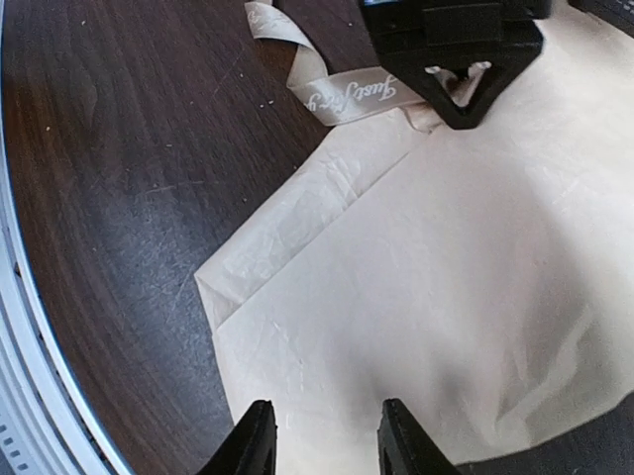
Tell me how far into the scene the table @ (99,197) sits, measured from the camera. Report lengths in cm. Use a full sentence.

The distance between the lens and the table @ (99,197) is 17.5 cm.

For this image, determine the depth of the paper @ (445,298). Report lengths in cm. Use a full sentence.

The paper @ (445,298) lies at roughly 15.3 cm from the camera.

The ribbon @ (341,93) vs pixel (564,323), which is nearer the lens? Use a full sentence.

Of the ribbon @ (341,93) and pixel (564,323), the shallower in depth is pixel (564,323).

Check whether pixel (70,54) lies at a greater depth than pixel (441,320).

Yes

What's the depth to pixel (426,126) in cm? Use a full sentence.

Pixel (426,126) appears at a camera distance of 16.6 cm.

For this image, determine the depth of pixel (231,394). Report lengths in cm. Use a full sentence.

From the lens, pixel (231,394) is about 15.9 cm away.

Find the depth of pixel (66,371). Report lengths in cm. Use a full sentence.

The estimated depth of pixel (66,371) from the camera is 15.9 cm.

